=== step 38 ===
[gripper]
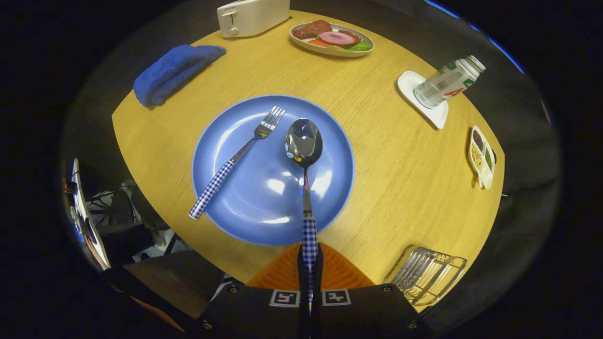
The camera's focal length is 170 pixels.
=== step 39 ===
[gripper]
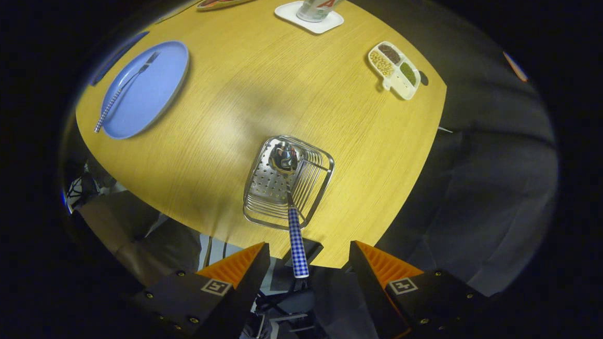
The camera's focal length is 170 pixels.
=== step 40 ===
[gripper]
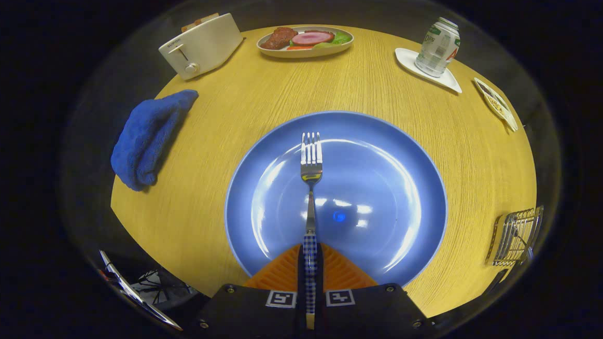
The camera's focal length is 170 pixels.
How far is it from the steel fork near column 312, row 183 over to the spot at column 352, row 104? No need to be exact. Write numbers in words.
one hundred twenty-seven millimetres
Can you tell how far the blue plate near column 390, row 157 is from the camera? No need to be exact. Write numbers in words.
one hundred fifty-four millimetres
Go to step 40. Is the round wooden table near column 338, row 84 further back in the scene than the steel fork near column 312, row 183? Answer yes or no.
yes
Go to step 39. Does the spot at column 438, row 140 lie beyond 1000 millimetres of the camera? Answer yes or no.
no
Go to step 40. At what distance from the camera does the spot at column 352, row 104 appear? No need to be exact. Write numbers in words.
one hundred ninety-three millimetres
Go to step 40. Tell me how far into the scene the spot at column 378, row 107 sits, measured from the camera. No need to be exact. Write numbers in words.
one hundred eighty-seven millimetres
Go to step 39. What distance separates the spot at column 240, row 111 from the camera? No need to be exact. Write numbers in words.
two hundred thirty-seven millimetres
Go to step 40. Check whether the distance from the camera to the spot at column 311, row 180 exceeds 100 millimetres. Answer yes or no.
yes
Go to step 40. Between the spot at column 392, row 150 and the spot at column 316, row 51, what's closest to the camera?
the spot at column 392, row 150
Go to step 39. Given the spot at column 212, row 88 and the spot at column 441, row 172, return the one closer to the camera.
the spot at column 212, row 88
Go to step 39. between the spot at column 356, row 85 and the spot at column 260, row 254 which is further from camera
the spot at column 356, row 85
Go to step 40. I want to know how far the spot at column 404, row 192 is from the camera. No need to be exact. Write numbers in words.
one hundred forty-one millimetres
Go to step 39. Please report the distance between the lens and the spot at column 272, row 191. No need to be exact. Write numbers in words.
two hundred seventy-two millimetres
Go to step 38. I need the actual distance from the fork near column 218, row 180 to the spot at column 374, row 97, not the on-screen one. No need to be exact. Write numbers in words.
two hundred ninety-five millimetres
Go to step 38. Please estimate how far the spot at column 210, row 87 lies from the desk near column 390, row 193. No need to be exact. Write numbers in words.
three hundred ninety-four millimetres
